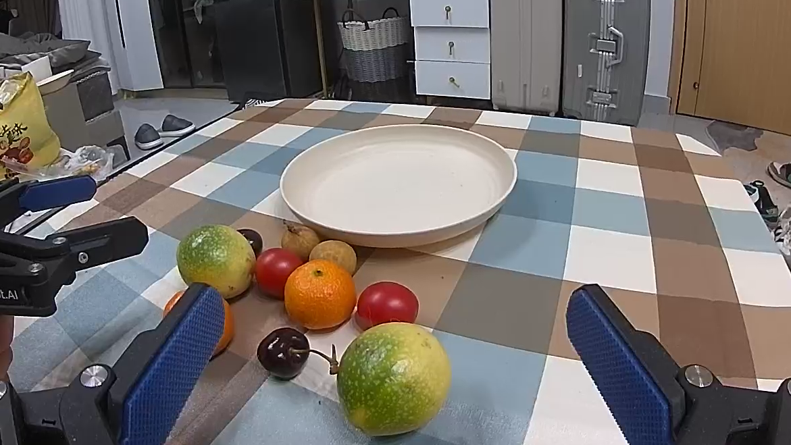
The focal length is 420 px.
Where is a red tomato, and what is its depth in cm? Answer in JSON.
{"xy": [385, 302], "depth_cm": 23.7}
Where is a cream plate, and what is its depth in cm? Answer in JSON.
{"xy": [393, 184], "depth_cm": 43.0}
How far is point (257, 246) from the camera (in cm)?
31.6
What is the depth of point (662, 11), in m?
2.00
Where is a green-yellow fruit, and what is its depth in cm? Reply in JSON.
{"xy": [393, 369], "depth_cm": 16.1}
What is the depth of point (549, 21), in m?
1.66
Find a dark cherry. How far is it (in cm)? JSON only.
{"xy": [284, 351], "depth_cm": 21.0}
